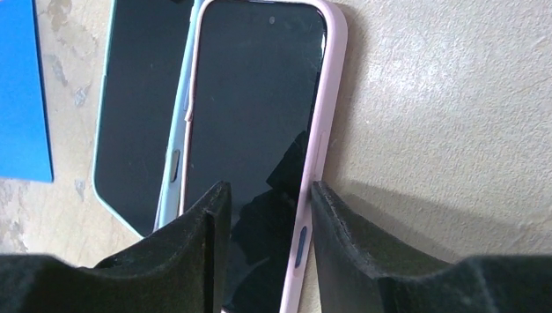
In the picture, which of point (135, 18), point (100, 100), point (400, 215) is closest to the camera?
point (400, 215)

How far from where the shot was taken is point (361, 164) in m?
0.148

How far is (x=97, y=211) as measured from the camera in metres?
0.279

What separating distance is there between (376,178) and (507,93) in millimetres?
52

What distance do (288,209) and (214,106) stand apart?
0.058m

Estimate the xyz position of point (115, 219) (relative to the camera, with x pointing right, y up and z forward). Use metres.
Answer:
(-0.111, -0.043, 0.265)

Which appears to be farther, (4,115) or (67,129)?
(4,115)

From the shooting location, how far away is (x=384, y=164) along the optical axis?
0.143 metres

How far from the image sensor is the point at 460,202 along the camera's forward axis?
128 mm

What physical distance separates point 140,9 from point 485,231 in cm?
19.1

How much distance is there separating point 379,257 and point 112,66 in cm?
20.2

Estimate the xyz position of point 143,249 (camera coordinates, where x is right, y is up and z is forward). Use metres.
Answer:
(-0.029, -0.020, 0.084)

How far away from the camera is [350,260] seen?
0.075 meters

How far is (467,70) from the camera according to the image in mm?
122

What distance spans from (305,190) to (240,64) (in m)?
0.059

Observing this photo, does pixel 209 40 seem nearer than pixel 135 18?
Yes

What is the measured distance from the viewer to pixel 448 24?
0.123 m

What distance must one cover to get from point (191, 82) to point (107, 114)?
0.083m

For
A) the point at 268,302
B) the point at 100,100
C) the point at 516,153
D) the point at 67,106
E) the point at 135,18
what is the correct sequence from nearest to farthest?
the point at 516,153
the point at 268,302
the point at 135,18
the point at 100,100
the point at 67,106

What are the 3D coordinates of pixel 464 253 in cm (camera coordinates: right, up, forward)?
(6.4, -3.3, 13.0)

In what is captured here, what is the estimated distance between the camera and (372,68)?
14.0 centimetres

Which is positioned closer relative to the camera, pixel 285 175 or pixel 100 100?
pixel 285 175

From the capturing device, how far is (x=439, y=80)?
5.00 inches
